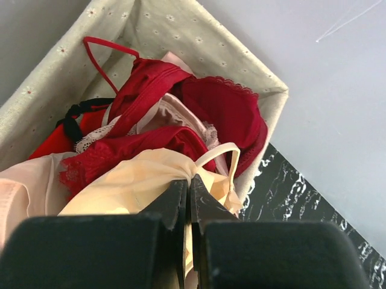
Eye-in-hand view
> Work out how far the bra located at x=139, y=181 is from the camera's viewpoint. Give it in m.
0.140 meters
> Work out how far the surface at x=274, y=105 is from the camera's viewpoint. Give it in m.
0.326 meters
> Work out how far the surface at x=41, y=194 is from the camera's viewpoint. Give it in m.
0.203 meters
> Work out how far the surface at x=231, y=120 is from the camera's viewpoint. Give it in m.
0.277 meters
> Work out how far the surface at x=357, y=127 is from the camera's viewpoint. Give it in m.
0.359 meters
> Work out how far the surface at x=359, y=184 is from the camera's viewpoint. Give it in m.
0.489 meters
